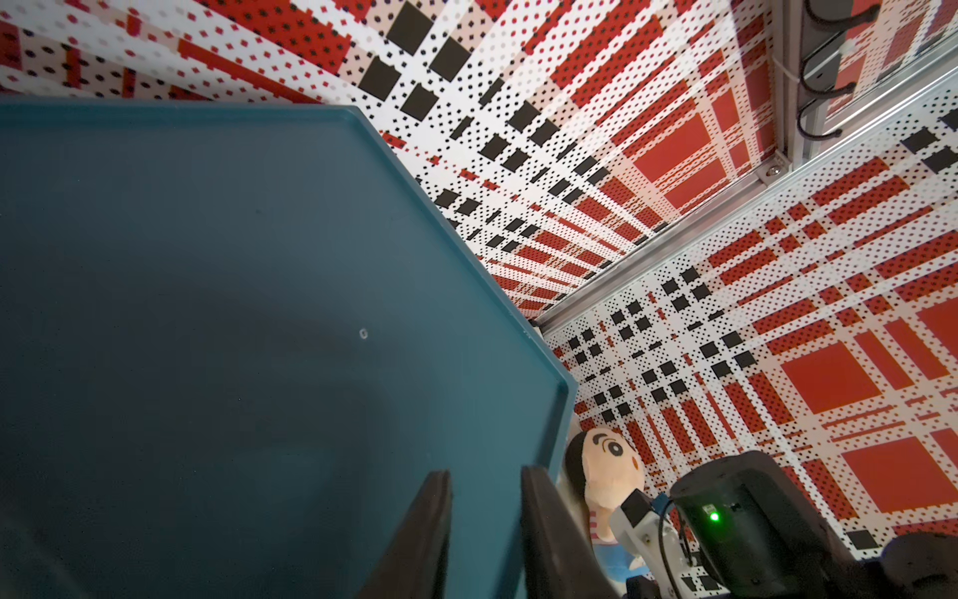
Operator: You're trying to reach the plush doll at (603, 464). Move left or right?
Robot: Right
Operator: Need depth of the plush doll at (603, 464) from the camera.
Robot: About 45.1 centimeters
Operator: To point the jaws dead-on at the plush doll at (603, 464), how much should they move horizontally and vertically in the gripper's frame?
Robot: Right 16.6 centimeters / down 30.6 centimeters
